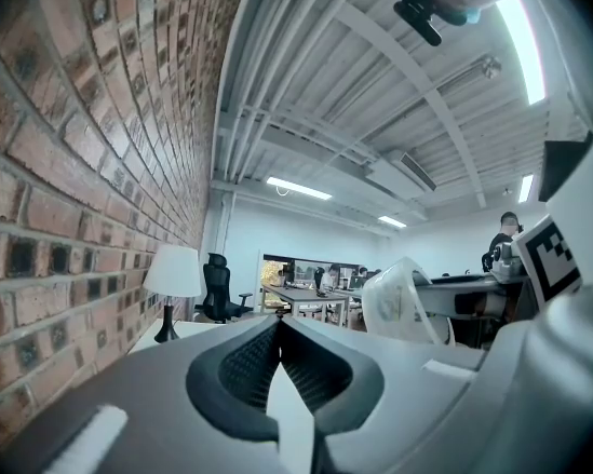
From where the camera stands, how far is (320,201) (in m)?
3.800

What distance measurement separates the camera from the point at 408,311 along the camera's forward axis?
106 mm

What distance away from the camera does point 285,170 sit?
120.10 inches

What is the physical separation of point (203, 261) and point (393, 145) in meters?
4.002

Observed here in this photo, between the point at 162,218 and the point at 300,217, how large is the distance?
3.731m

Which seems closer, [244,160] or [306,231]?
[244,160]

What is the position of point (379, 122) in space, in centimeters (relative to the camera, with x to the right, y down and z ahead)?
(100.5, -132.5, 159.2)

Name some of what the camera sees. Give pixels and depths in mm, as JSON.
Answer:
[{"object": "tape", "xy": [399, 299], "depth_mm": 115}]

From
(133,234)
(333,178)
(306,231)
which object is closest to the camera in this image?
(133,234)

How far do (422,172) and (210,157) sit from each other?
3259 millimetres

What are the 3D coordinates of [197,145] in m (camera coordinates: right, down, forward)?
(-0.664, -0.636, 0.895)

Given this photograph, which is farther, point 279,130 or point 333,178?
point 333,178

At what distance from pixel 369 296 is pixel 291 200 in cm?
339.0

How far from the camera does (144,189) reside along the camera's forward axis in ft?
1.150

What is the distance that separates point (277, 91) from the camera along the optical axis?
45.57 inches

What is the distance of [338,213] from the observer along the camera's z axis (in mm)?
4040

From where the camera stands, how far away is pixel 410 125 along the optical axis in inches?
67.93

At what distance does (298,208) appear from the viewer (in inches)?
141.04
